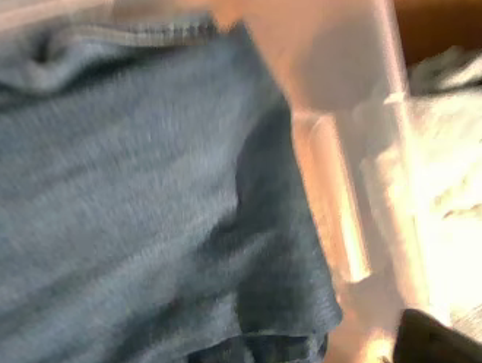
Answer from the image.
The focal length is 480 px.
- If arms enter from the left and right edges of the photo and the nearer arm always does the grasp, should the left arm take the jeans at 60,205?
= yes
- If the camera panned left, would the jeans at 60,205's distance from the centre of the view grow?
= no
